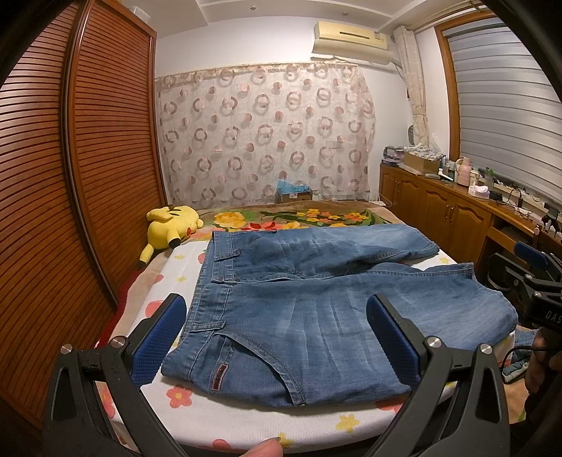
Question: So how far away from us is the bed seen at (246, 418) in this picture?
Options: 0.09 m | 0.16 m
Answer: 0.16 m

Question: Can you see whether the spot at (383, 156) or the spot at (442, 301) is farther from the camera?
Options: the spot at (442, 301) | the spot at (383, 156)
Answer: the spot at (383, 156)

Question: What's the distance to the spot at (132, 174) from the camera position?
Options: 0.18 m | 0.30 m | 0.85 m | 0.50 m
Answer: 0.85 m

